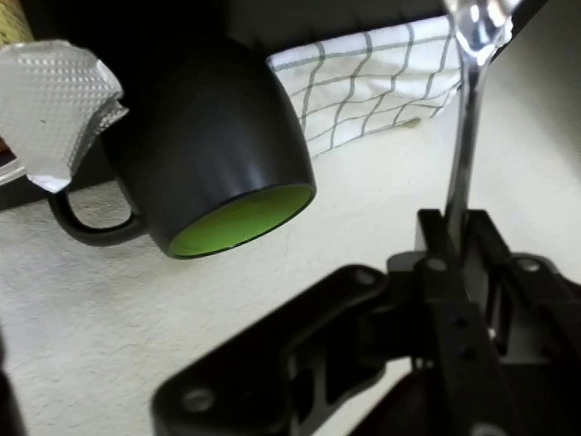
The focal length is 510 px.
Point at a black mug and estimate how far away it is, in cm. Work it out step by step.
Pixel: (205, 146)
Edge pixels: (53, 213), (292, 107)
Apparent size = sqrt((292 - 53)**2 + (213 - 107)**2) = 261 px
Actual size ~ 13.4 cm
Depth = focal length * actual size / apparent size = 510 * 13.4 / 261 = 26.2 cm
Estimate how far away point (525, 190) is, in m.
0.571
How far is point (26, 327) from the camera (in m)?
0.346
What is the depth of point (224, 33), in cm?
30.3
